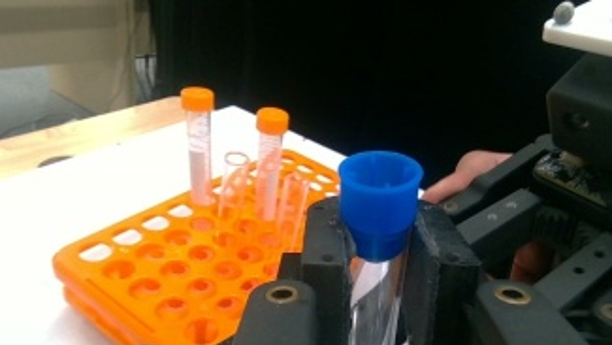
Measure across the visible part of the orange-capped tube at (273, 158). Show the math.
Real size: about 8.4 cm
Edges: (273, 108), (273, 219)
Size in pixels = 219 - 108 = 111 px
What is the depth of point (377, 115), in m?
1.134
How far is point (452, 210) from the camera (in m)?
0.151
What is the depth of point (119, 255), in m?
0.251
